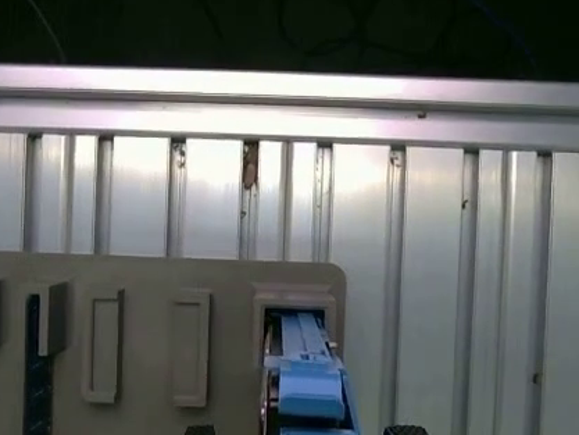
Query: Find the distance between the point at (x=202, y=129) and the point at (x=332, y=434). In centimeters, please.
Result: 20.0 cm
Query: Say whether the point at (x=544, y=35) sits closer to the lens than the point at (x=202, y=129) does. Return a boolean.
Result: false
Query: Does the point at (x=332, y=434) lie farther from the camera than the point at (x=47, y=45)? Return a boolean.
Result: false
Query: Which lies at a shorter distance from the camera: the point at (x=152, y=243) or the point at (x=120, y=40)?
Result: the point at (x=152, y=243)
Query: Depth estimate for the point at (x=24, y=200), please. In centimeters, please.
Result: 29.7 cm
